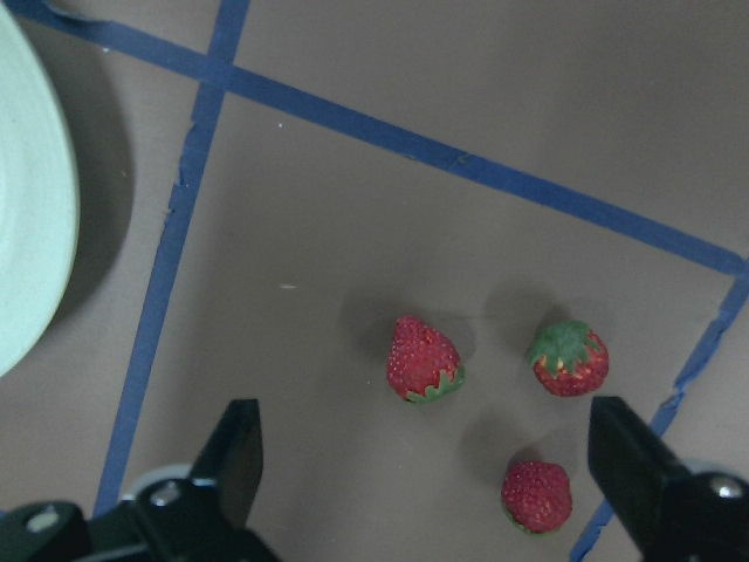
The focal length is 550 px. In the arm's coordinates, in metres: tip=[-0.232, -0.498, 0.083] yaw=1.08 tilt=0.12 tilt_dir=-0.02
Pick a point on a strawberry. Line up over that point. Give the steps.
Strawberry: at (425, 369)
Spot straight below the gripper: (404, 314)
Error right in the image ≈ 0.006 m
Error up in the image ≈ -0.016 m
Image right, in the arm's axes = (cos(yaw), sin(yaw)) = (cos(1.08), sin(1.08)) = (0.471, 0.882)
Image up, in the arm's axes = (-sin(yaw), cos(yaw)) = (-0.882, 0.471)
Move = error right · image right + error up · image up = 0.006 · (0.471, 0.882) + (-0.016) · (-0.882, 0.471) = (0.017, -0.002) m
Goal = tip + move = (-0.232, -0.498) + (0.017, -0.002) = (-0.215, -0.500) m
Distance to move = √(0.017² + (-0.002)²) = 0.017 m
Lined up before moving (within 0.02 m)? 0.017 < 0.02, so yes
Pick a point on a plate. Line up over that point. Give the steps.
Plate: at (38, 158)
Spot straight below the gripper: (404, 314)
Error right in the image ≈ -0.134 m
Error up in the image ≈ 0.069 m
Image right, in the arm's axes = (cos(yaw), sin(yaw)) = (cos(1.08), sin(1.08)) = (0.471, 0.882)
Image up, in the arm's axes = (-sin(yaw), cos(yaw)) = (-0.882, 0.471)
Move = error right · image right + error up · image up = -0.134 · (0.471, 0.882) + 0.069 · (-0.882, 0.471) = (-0.124, -0.086) m
Goal = tip + move = (-0.232, -0.498) + (-0.124, -0.086) = (-0.356, -0.584) m
Distance to move = √((-0.124)² + (-0.086)²) = 0.151 m
Lined up before moving (within 0.02 m)? 0.151 ≥ 0.02, so no
